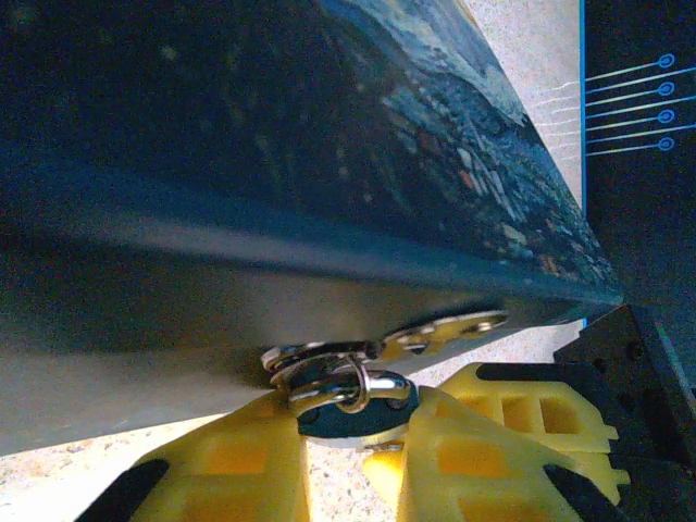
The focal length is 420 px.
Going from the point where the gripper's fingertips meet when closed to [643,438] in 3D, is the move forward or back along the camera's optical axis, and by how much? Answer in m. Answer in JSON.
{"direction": "forward", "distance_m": 0.027}

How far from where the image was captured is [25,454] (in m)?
0.114

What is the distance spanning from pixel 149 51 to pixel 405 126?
37 millimetres

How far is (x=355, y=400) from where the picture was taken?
72mm

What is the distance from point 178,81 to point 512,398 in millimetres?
121

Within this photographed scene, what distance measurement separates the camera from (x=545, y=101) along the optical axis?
455 millimetres

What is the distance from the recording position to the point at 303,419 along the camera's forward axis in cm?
7.6

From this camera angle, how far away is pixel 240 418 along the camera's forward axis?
0.074 meters

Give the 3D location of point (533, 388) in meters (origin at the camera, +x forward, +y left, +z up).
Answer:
(0.125, -0.055, -0.038)

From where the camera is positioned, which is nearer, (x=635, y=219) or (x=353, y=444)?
(x=353, y=444)

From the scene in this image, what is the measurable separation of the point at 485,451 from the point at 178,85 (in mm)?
64

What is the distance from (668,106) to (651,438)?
2.030ft

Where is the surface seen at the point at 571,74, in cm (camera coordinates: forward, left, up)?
(53.4, -28.5, 23.7)

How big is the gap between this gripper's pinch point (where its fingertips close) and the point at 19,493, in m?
0.096

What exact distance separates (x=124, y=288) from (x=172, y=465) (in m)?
0.039

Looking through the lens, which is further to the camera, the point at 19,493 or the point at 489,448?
the point at 19,493

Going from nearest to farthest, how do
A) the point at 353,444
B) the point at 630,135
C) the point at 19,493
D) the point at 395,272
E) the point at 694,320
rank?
1. the point at 395,272
2. the point at 353,444
3. the point at 19,493
4. the point at 694,320
5. the point at 630,135

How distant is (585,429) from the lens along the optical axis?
117 mm

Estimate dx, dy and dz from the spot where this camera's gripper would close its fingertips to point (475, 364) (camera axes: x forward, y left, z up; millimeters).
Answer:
(38, -38, 2)

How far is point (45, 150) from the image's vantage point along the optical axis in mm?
28

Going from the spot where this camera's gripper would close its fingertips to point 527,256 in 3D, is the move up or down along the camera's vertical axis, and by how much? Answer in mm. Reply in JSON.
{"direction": "up", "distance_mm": 35}

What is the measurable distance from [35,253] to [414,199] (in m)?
0.041

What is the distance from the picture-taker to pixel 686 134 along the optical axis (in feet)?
1.821

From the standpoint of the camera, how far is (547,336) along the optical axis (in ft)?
1.519

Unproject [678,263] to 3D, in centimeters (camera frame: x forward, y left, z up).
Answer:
(56.4, -44.5, -0.4)

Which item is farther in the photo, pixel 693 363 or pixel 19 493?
pixel 693 363

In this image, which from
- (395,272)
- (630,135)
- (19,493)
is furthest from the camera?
(630,135)
